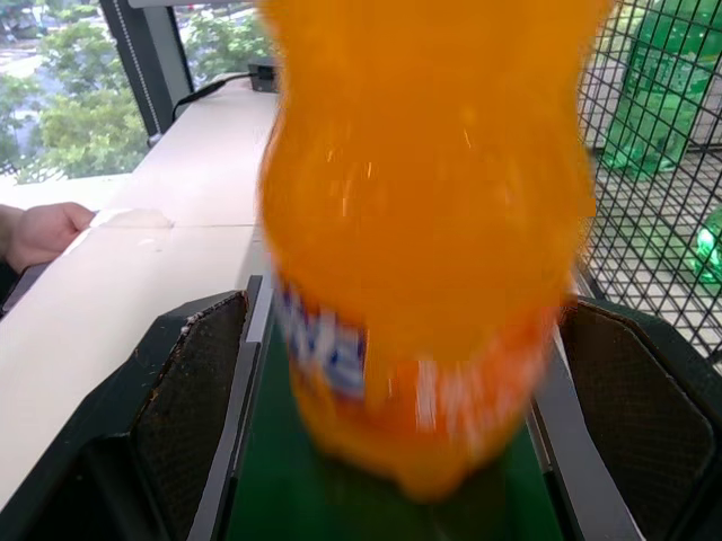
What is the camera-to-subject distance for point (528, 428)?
11.2 cm

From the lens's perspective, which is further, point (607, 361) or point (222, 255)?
point (222, 255)

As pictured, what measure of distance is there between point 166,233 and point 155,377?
0.29 meters

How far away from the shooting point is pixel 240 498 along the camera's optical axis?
0.10 metres

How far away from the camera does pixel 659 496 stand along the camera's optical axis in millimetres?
64

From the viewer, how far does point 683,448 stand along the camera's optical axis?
0.06 meters

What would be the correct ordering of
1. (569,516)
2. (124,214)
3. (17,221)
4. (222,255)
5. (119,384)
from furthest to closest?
(17,221), (124,214), (222,255), (569,516), (119,384)

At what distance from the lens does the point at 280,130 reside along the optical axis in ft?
0.24

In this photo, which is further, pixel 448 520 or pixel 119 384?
pixel 448 520

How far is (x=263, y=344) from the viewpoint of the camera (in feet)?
0.47

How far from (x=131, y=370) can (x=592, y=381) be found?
8.0 centimetres

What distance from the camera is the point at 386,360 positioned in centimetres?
7.6

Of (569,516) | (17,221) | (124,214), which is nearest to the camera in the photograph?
(569,516)

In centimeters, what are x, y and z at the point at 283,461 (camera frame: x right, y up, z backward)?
(-1.9, -4.8, -11.2)

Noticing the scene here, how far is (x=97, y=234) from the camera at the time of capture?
330 mm

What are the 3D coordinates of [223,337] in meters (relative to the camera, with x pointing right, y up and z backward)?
(-0.026, -0.013, -0.085)

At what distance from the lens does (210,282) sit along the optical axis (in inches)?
11.11

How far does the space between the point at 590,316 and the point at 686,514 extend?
0.112 ft

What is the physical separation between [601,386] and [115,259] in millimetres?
311

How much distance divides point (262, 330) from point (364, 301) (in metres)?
0.08

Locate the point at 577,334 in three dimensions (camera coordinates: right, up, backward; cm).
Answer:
(4.3, -1.2, -8.7)
